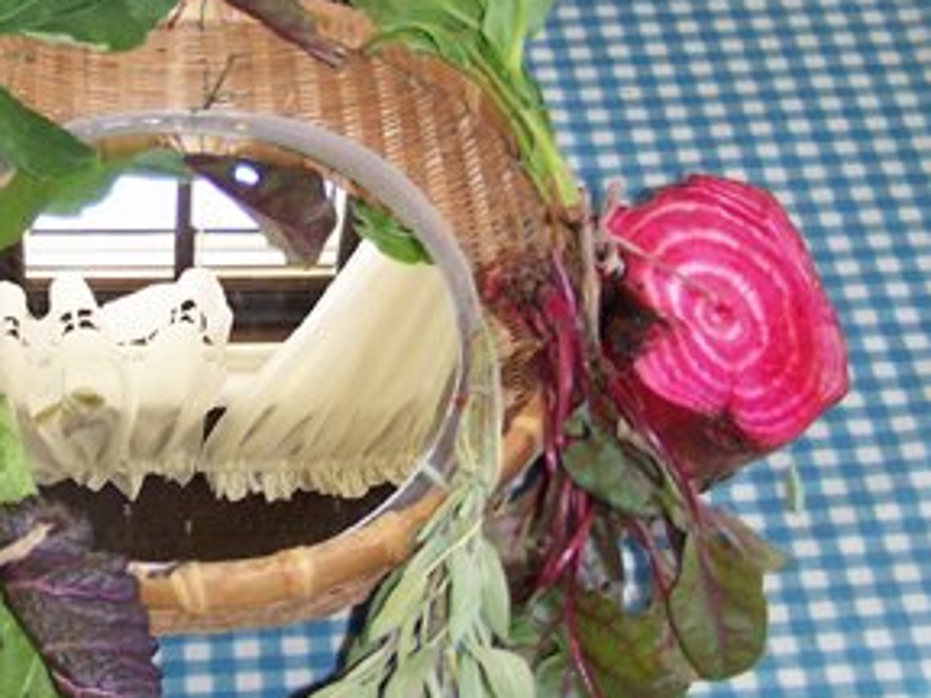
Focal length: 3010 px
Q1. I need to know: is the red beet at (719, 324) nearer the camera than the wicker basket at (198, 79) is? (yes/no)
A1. yes

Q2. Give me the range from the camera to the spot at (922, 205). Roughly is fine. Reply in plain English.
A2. I'd say 1187 mm.

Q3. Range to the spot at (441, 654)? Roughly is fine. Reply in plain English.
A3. Somewhere near 938 mm.

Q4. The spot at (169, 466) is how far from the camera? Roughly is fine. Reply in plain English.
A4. Looks like 1065 mm.

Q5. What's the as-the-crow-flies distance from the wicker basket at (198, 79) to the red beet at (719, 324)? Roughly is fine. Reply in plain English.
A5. Estimated: 260 mm.

